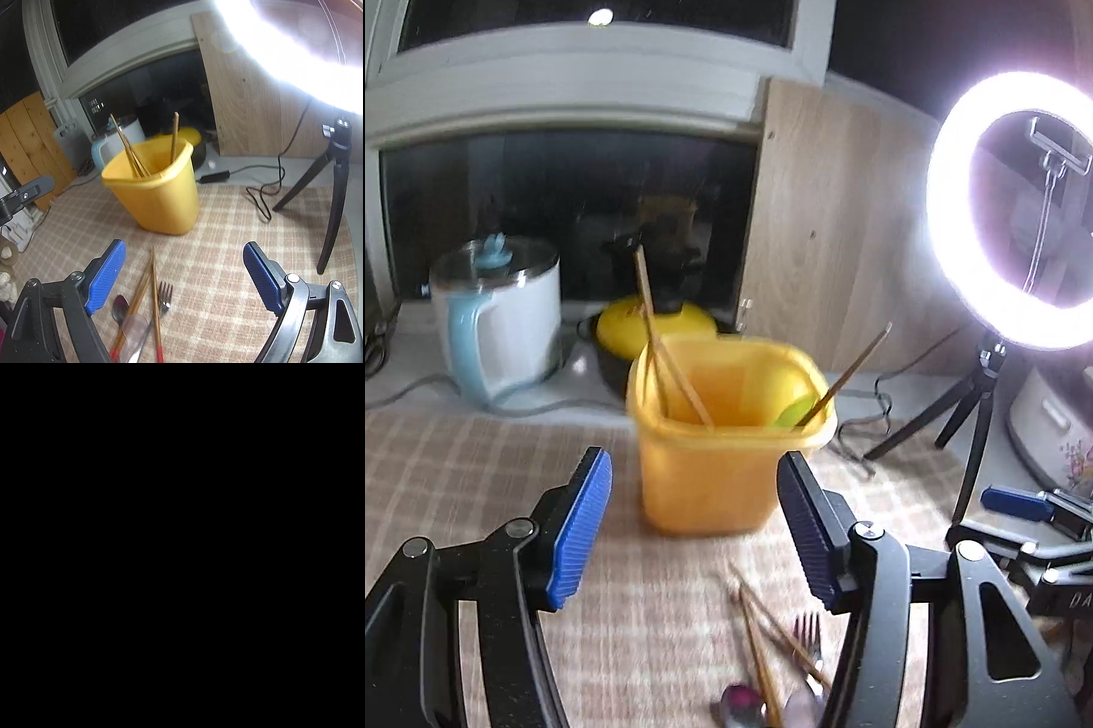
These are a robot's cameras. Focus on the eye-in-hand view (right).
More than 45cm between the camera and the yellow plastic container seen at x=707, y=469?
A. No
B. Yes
A.

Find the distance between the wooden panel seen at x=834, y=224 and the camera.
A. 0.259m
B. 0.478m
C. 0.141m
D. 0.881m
B.

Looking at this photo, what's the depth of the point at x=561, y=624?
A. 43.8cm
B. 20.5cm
B.

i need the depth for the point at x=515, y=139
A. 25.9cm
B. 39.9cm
B.

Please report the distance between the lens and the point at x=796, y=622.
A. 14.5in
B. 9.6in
B.

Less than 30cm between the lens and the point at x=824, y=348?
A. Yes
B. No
B.

